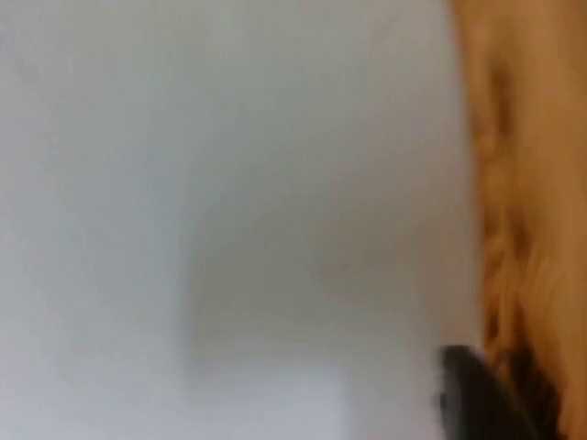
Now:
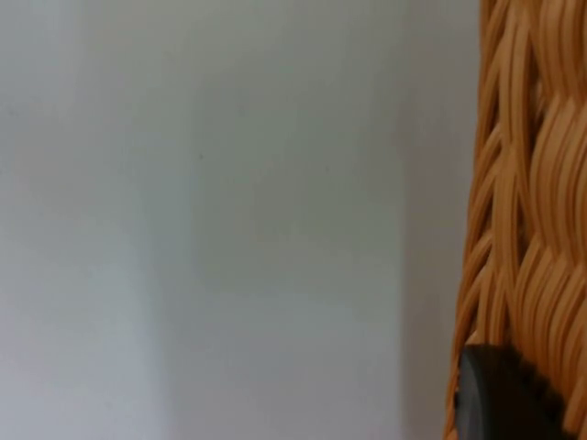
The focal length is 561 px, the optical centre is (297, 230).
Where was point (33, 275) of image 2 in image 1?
out of view
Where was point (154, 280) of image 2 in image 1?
out of view
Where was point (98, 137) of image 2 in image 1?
out of view
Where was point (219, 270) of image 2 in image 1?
out of view
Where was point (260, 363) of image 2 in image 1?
out of view
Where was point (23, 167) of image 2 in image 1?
out of view
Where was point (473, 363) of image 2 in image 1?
on the gripper
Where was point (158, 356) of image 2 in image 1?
out of view
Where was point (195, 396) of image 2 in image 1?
out of view
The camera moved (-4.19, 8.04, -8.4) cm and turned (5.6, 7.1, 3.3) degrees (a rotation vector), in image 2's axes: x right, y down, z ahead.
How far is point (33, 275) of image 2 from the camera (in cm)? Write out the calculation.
Same point in image 1: out of view, so can't triangulate
Depth ~ 17.0 cm
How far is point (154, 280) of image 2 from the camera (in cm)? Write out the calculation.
Same point in image 1: out of view, so can't triangulate
Depth ~ 18.5 cm
